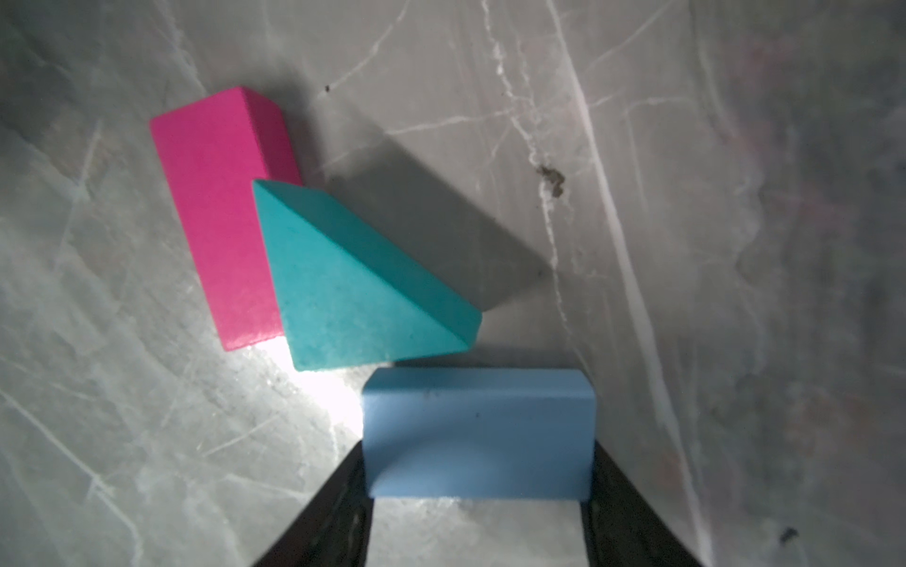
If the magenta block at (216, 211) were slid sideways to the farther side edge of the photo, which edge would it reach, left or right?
Right.

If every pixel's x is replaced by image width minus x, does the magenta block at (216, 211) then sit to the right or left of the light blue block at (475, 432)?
Right.

